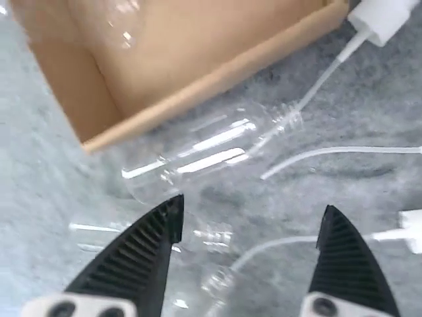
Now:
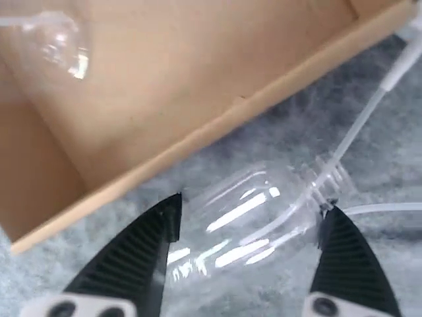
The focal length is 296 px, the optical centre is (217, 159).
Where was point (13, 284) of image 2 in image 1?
[61, 208]
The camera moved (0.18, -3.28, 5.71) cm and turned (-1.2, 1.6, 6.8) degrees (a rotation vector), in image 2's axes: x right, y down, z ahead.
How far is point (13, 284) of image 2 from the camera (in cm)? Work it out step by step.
In image 1: (61, 208)
Lens distortion: small
With the camera's turn undone = (61, 208) rotated by (1.2, -1.6, -6.8) degrees = (58, 221)
Disparity in y = 221 - 284 = -63 px
Pixels from centre = 221 - 159 = 62 px
Depth = (focal length * move down - pixels from centre * move ahead) / disparity = (296 * (-3.28) - 62 * 5.71) / (-63) = (-970.88 - 354.02) / (-63) = -1324.9 / (-63) = 21.0 cm
